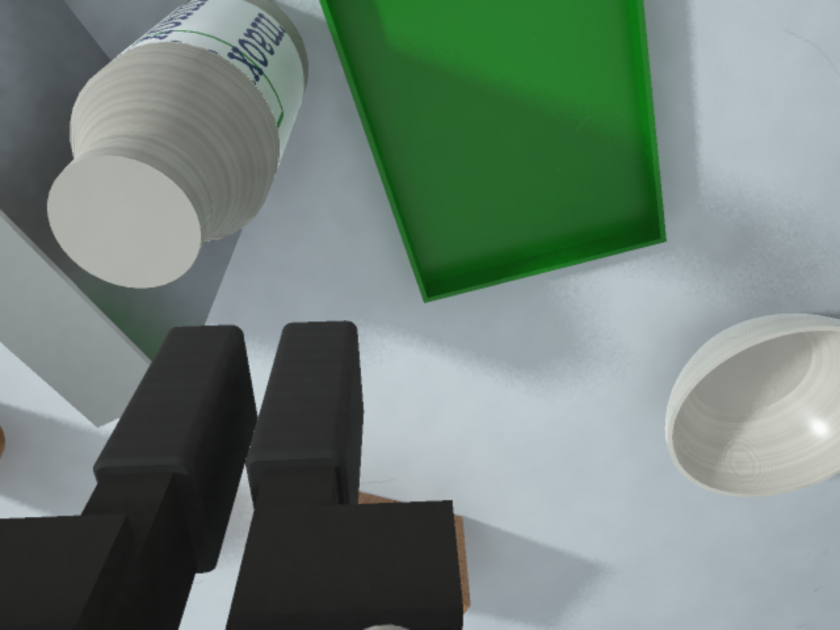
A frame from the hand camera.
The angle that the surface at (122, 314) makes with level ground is 90°.
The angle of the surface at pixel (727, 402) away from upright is 90°.
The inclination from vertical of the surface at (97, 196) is 90°.
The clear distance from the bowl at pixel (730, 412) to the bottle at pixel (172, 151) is 180 mm.
